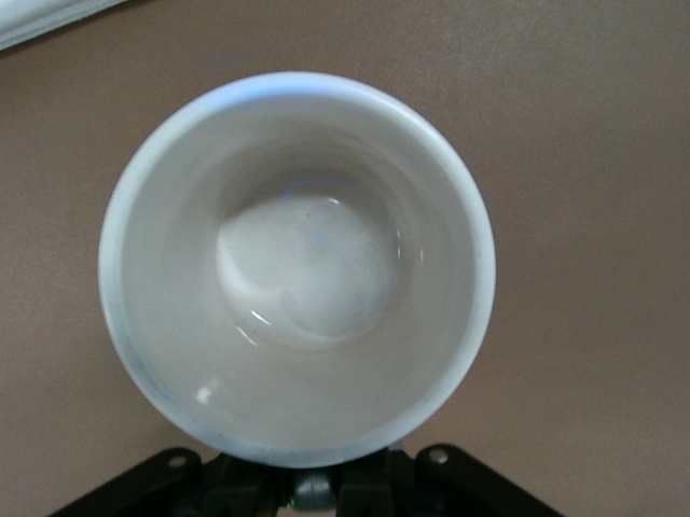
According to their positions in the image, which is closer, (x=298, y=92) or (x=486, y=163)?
(x=298, y=92)

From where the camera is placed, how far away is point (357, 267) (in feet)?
0.57

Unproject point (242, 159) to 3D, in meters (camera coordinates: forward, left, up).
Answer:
(0.136, 0.034, 0.033)

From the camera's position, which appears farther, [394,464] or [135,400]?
[135,400]

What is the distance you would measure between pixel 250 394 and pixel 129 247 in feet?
0.18

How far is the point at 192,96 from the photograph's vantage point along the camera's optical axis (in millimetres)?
178

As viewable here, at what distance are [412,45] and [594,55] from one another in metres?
0.07

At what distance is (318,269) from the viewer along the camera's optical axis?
173 millimetres

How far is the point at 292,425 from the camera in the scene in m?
0.12

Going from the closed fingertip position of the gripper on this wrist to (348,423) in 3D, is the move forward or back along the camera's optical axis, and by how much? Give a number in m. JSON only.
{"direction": "back", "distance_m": 0.050}

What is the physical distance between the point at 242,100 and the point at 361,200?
7.5 centimetres

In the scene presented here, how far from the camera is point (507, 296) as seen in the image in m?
0.19

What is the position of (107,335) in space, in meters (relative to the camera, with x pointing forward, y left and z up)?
(0.196, 0.114, -0.036)

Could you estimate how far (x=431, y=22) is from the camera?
17.1 centimetres

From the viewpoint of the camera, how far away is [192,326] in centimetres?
13.2

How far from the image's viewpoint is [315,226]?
0.17 metres

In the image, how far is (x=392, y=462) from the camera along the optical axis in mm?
118

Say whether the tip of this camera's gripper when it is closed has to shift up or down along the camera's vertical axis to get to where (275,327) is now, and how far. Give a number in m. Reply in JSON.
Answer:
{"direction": "up", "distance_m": 0.032}

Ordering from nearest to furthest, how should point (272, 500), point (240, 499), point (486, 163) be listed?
point (240, 499) → point (272, 500) → point (486, 163)

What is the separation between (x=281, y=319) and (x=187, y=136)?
0.297 ft

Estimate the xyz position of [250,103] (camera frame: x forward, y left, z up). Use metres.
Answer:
(0.102, 0.024, 0.038)

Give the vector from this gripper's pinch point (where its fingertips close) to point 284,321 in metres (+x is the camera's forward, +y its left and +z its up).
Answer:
(0.010, 0.016, 0.034)

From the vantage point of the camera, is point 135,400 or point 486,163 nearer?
point 486,163

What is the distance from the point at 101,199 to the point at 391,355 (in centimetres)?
14.6

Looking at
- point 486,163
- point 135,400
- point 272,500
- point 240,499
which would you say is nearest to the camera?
point 240,499

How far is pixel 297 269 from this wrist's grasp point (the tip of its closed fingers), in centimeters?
5.7

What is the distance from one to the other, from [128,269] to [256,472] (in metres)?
0.06
